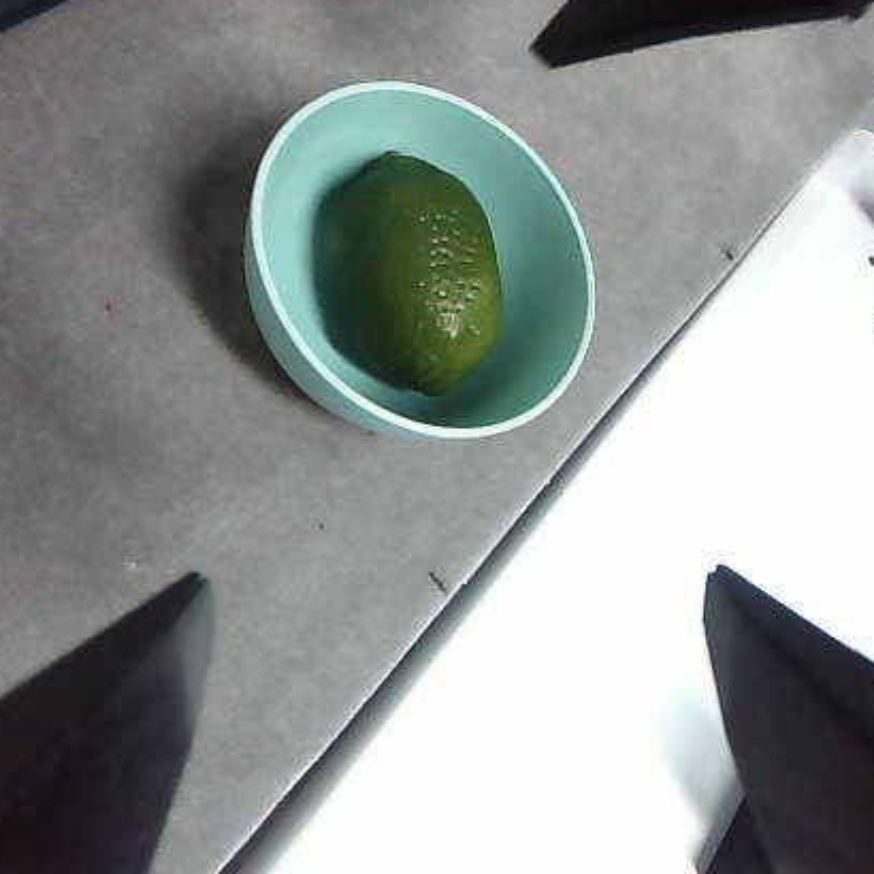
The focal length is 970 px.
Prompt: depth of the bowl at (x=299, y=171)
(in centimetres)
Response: It's 31.9 cm away.

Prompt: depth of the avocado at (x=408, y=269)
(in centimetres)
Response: It's 30.1 cm away.

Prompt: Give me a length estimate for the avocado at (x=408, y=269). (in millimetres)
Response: Looks like 79 mm.

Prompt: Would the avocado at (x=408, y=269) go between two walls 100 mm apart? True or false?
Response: True.

